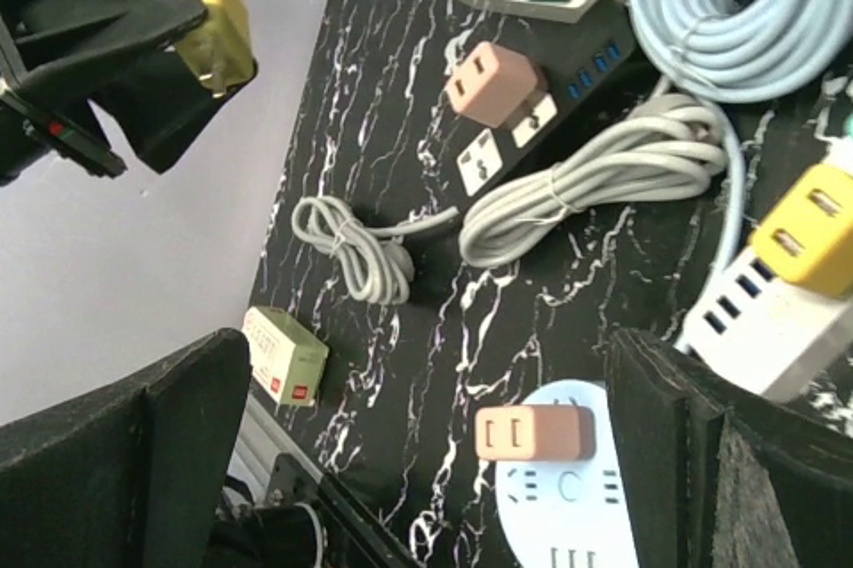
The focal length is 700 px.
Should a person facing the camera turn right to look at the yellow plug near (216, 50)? Yes
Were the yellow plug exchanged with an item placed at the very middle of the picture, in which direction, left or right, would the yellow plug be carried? Right
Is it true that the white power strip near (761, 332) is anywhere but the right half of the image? No
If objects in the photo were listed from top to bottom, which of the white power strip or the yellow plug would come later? The white power strip
